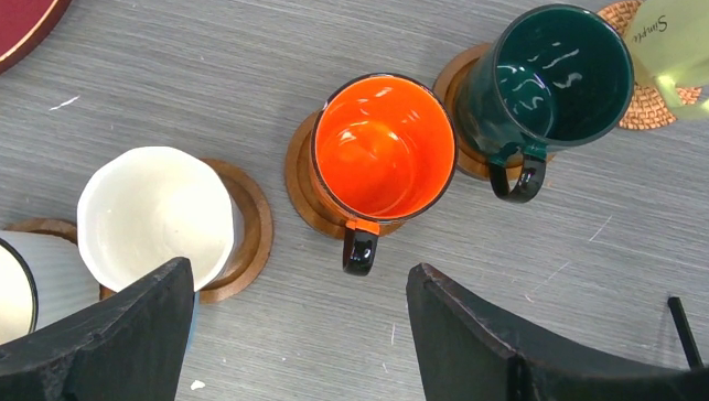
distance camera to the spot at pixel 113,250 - 240 millimeters
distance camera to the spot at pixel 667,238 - 404 millimeters
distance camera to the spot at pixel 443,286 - 118 millimeters
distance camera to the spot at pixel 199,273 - 243 millimeters
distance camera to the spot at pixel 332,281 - 367 millimeters
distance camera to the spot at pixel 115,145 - 356 millimeters
